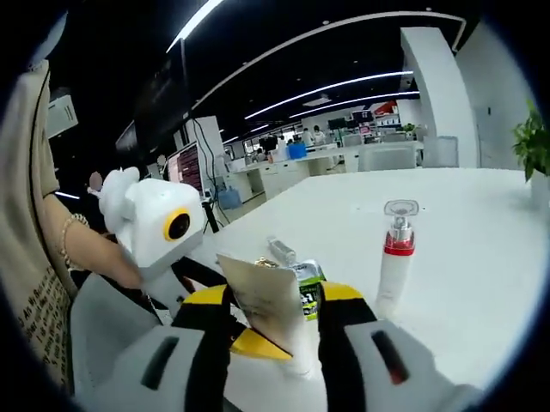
Depth ordering question: the spot at <278, 310> in front of the spot at <235, 72> relative to the camera? Answer yes or no.
yes
depth of the spot at <363, 73>
Measure in m.
3.168 m
Please tell me whether the spot at <282, 298> or the spot at <398, 264> is farther from the camera.
the spot at <398, 264>
What's the range from the camera to the spot at <405, 116>? Measure in m.
3.933 m
Tell me how far into the scene the spot at <125, 210> sits, measured from the camera. Measure in m.
0.096 m
Between the spot at <405, 116> and the spot at <282, 298>, how far is it? Measure in m.
6.239 m
